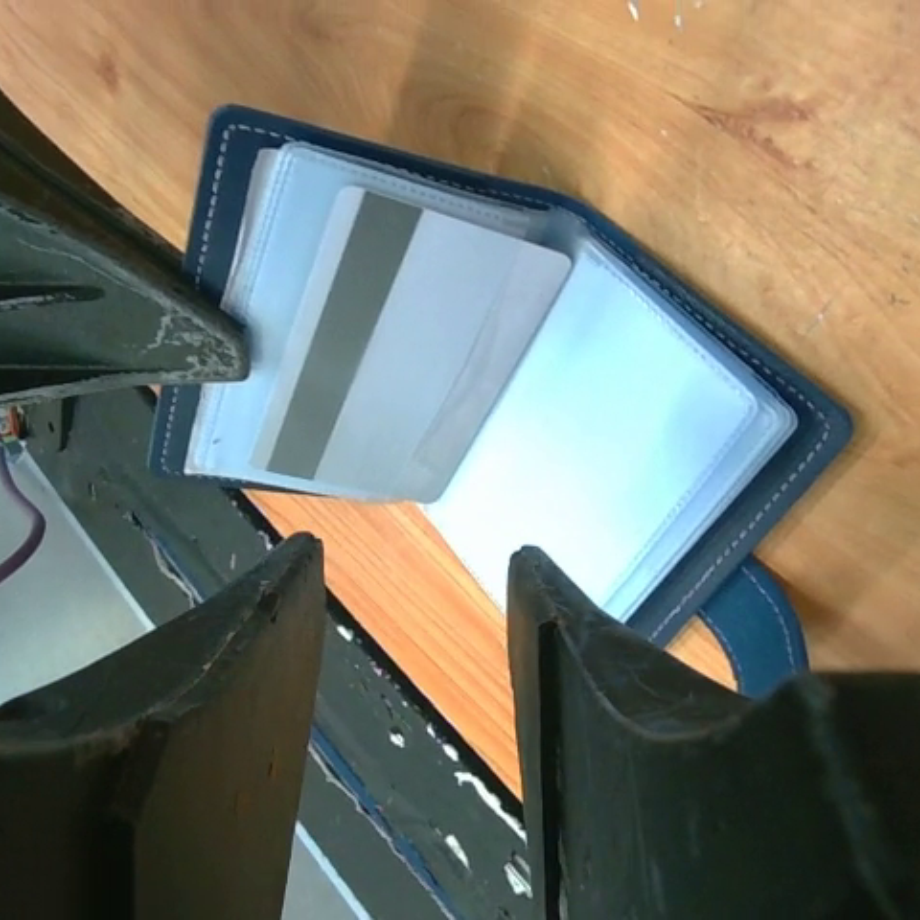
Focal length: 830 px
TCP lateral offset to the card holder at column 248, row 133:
Left: 3 centimetres
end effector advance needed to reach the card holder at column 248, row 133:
7 centimetres
